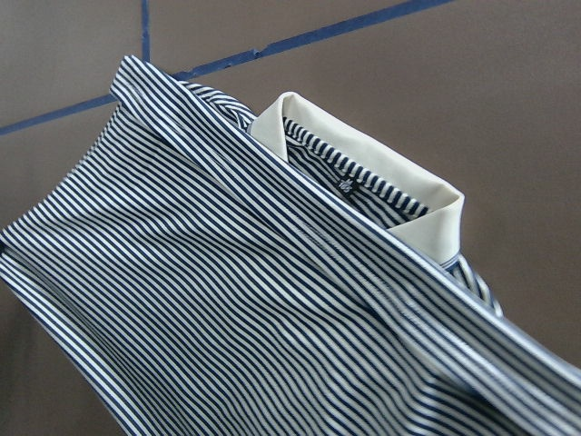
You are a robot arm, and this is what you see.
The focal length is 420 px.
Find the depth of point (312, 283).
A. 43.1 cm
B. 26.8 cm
B
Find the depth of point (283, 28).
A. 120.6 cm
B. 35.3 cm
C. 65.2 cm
B
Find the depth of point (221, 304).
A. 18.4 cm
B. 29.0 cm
B
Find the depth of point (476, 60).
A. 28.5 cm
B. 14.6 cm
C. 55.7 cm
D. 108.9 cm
A
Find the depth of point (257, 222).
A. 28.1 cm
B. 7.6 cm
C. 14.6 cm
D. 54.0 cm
A
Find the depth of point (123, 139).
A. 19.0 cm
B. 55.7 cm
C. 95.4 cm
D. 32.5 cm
D
